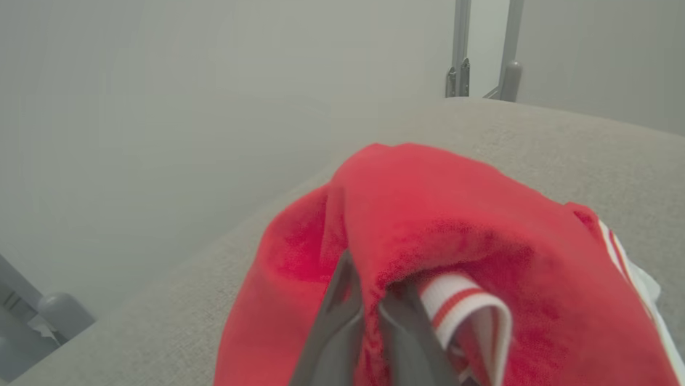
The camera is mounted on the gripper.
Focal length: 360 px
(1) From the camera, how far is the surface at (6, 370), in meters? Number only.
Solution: 0.430
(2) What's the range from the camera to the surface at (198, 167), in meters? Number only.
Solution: 0.542
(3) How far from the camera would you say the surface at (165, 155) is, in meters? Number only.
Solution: 0.502
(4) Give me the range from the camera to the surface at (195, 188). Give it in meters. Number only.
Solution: 0.550
